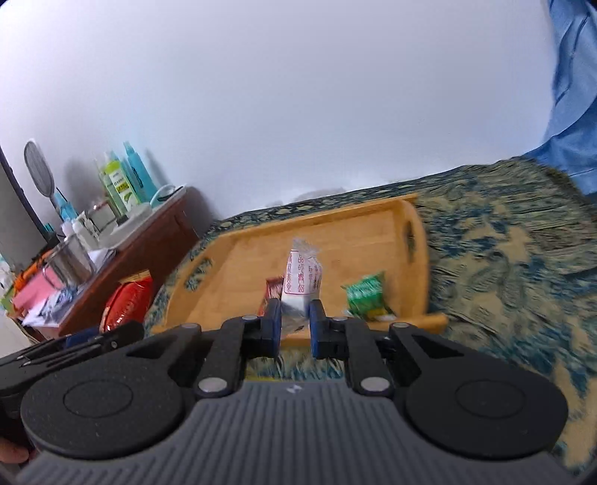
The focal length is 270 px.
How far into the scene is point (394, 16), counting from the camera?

39.7 centimeters from the camera.

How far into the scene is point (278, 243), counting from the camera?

46.6 centimeters from the camera.

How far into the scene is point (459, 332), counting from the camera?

21.5 centimeters from the camera.

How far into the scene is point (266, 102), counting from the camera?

57.0 centimeters from the camera.

